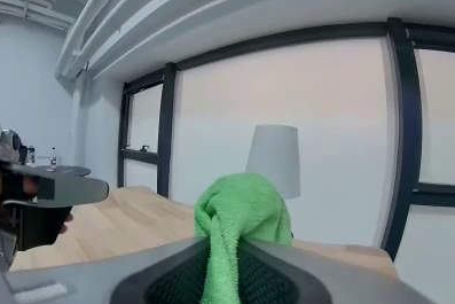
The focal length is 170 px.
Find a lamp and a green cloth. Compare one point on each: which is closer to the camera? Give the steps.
Lamp: pixel (274, 147), depth ~ 38.3 cm
Green cloth: pixel (242, 204), depth ~ 10.3 cm
Comparison: 10.3 < 38.3
Closer: green cloth
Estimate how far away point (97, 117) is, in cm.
183.3
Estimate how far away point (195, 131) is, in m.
1.342
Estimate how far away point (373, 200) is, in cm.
69.6
